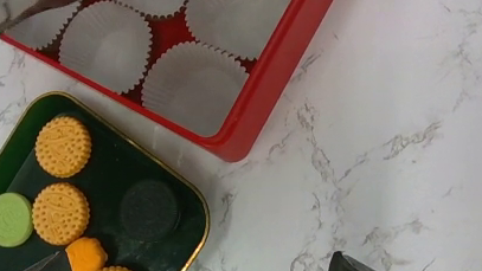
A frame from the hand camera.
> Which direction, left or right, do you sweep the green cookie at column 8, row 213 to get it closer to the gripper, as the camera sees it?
right
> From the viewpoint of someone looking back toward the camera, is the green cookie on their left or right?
right
